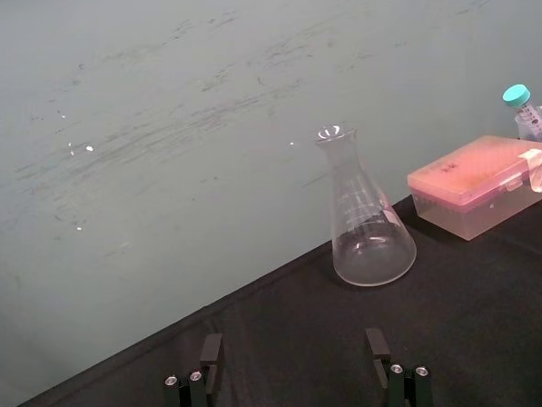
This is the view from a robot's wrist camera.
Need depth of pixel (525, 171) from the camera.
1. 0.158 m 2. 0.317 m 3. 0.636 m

2

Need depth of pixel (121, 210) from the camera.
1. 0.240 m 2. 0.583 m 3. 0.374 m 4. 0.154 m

2

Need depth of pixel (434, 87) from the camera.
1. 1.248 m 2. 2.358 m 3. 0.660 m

3

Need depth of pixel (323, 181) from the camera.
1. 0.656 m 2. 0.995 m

1

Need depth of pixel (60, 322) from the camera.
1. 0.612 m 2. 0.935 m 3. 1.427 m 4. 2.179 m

1

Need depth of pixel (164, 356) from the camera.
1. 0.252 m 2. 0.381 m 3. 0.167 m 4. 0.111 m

2

